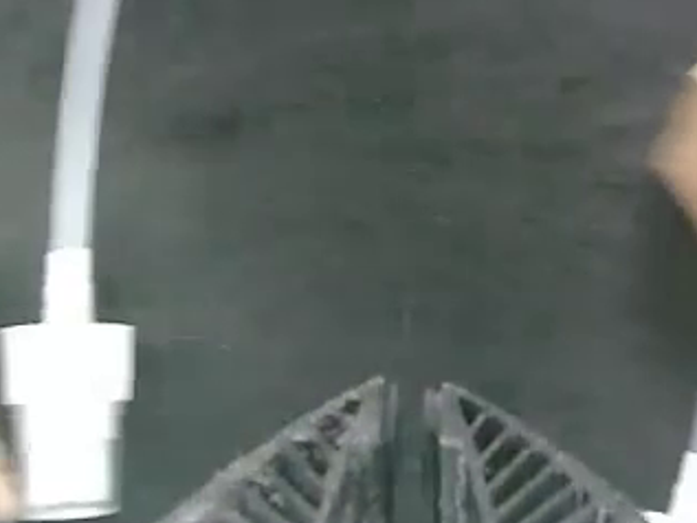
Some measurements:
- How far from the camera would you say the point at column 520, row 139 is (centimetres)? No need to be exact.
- ~24 centimetres
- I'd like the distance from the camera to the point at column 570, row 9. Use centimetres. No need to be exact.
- ~24 centimetres
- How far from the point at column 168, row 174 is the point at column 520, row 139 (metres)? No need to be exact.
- ~0.08 metres
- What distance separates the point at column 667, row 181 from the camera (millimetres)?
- ~234 millimetres
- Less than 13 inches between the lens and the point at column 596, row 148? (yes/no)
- yes
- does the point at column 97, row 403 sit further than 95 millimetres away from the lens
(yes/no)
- yes
